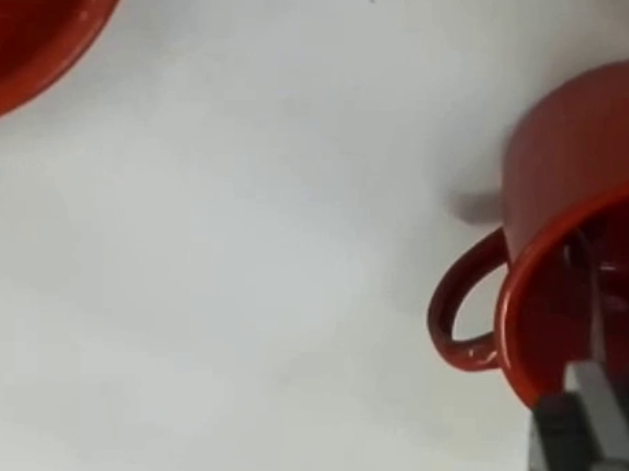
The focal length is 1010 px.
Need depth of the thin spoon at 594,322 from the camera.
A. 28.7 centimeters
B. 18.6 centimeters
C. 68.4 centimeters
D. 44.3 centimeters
A.
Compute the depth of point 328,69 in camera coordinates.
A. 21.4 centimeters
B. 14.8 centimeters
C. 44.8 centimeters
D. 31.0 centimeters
D.
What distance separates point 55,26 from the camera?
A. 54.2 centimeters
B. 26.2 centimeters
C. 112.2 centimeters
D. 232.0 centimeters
B.
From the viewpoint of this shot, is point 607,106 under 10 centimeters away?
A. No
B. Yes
A.
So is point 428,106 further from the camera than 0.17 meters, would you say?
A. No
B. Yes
B.
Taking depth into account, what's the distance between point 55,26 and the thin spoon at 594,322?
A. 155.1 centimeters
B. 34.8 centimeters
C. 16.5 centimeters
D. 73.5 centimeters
C.
